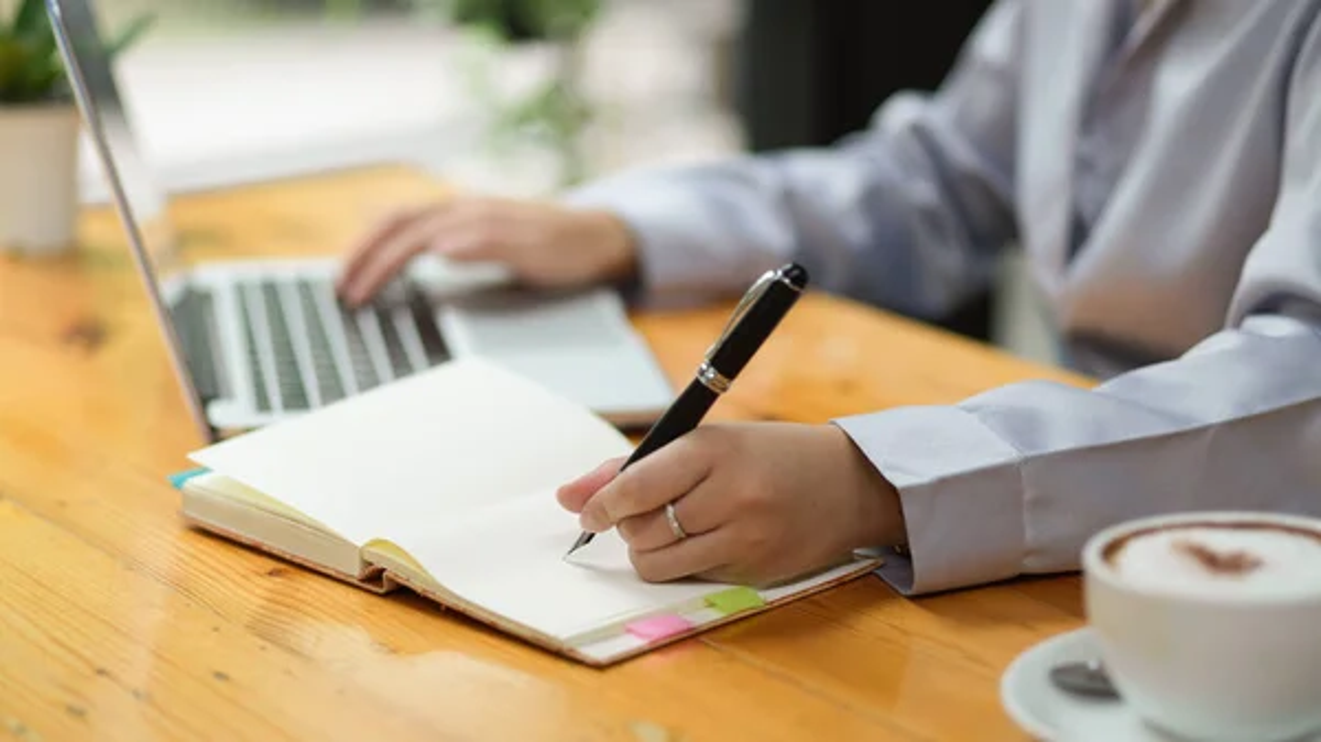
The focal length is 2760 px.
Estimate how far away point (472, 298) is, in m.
1.497
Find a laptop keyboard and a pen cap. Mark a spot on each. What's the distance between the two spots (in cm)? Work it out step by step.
Laptop keyboard: at (331, 342), depth ≈ 140.5 cm
Pen cap: at (758, 320), depth ≈ 108.4 cm
Offset across the image ≈ 20.6 cm
Depth offset = 140.5 − 108.4 = 32.1 cm
Straight-line distance = √(offset across the image² + depth offset²) = √(20.6² + 32.1²) = 38.1 cm
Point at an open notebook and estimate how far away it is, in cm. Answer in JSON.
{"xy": [461, 511], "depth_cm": 113.0}
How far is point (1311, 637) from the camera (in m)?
0.897
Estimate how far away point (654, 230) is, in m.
1.535
